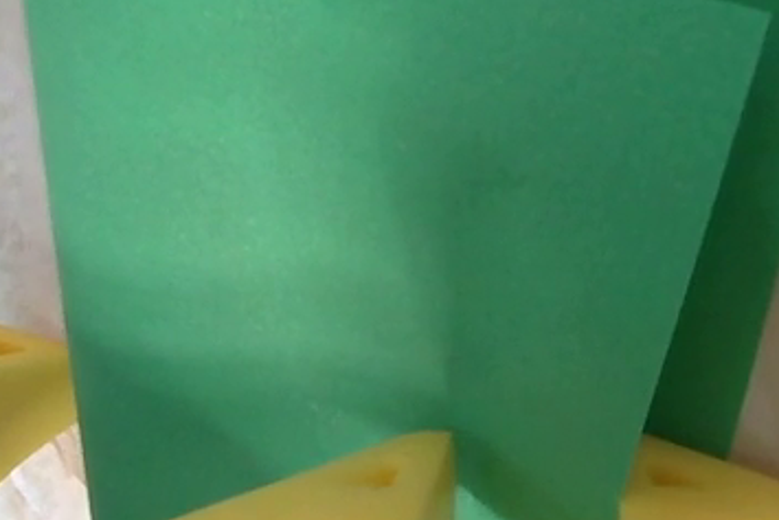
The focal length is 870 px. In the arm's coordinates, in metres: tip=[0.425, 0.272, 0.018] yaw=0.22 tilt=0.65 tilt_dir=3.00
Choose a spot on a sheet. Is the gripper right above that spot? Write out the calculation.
Sheet: pixel (389, 181)
Spot straight below the gripper: (526, 471)
Gap right in the image ≈ -0.009 m
Gap up in the image ≈ 0.034 m
Image right, in the arm's axes = (cos(yaw), sin(yaw)) = (cos(0.22), sin(0.22)) = (0.976, 0.218)
Image up, in the arm's axes = (-sin(yaw), cos(yaw)) = (-0.218, 0.976)
Move = gap right × image right + gap up × image up = -0.009 × (0.976, 0.218) + 0.034 × (-0.218, 0.976) = (-0.016, 0.031) m
Target = tip + move = (0.425, 0.272) + (-0.016, 0.031) = (0.409, 0.303) m
Length of the move = √((-0.016)² + 0.031²) = 0.035 m
Lined up (within 0.02 m)? 0.035 ≥ 0.02, so no
